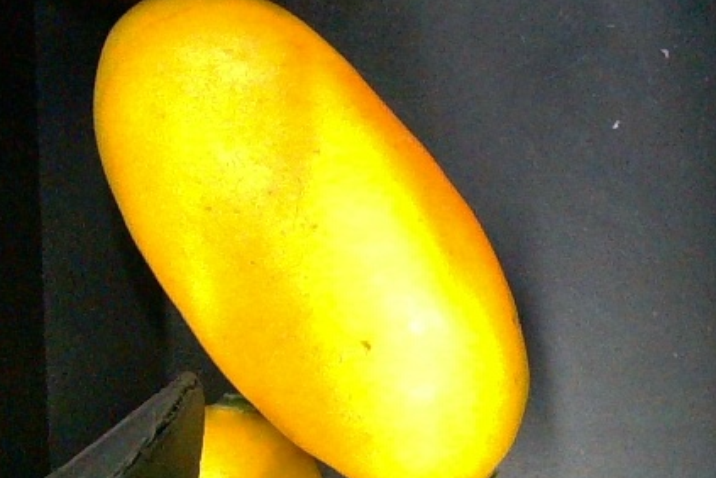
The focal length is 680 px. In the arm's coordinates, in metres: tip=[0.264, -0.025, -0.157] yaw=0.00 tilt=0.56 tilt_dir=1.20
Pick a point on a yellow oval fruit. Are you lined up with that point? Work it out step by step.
Yellow oval fruit: at (310, 241)
Going straight down, the gripper lands at: (449, 377)
Offset right in the image ≈ -0.023 m
Offset up in the image ≈ 0.023 m
Image right, in the arm's axes = (cos(yaw), sin(yaw)) = (cos(0.00), sin(0.00)) = (1.000, 0.000)
Image up, in the arm's axes = (-sin(yaw), cos(yaw)) = (0.000, 1.000)
Move = offset right × image right + offset up × image up = -0.023 × (1.000, 0.000) + 0.023 × (0.000, 1.000) = (-0.023, 0.023) m
Target = tip + move = (0.264, -0.025) + (-0.023, 0.023) = (0.241, -0.002) m
Distance to move = √((-0.023)² + 0.023²) = 0.033 m
Lined up (within 0.02 m)? 0.033 ≥ 0.02, so no
